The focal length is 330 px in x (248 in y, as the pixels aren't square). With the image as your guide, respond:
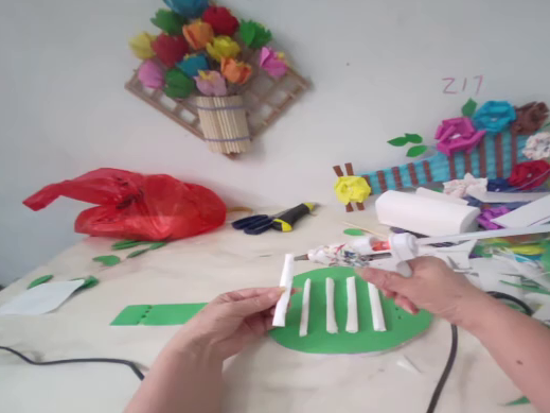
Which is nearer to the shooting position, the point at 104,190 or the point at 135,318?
the point at 135,318

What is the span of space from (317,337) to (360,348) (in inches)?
1.86

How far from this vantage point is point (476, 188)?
58.3cm

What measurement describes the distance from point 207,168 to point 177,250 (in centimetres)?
25.3

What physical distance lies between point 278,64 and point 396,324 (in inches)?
20.38

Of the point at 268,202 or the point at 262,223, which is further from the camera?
the point at 268,202

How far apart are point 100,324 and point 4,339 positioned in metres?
0.118

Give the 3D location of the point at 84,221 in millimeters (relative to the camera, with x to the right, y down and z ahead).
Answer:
(-356, 43, 685)

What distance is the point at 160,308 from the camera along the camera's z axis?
41.8cm

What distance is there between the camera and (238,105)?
25.11 inches

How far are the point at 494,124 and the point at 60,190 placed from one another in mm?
770

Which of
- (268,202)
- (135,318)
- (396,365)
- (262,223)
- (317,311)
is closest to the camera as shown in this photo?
(396,365)

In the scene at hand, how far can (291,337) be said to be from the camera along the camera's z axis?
0.321 m

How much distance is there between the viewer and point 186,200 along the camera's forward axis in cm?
64.2

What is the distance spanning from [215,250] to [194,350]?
309 millimetres

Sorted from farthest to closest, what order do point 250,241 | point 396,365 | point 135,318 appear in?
point 250,241 → point 135,318 → point 396,365

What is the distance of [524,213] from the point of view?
44.2 cm

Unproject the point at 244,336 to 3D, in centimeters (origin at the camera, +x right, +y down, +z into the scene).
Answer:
(-3.3, 17.3, 31.3)

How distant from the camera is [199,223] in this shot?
650mm

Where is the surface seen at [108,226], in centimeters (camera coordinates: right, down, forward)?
(-29.8, 5.2, 64.7)

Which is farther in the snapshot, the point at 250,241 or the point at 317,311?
the point at 250,241

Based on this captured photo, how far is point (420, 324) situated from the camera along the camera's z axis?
1.036ft

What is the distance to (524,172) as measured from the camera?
1.890ft
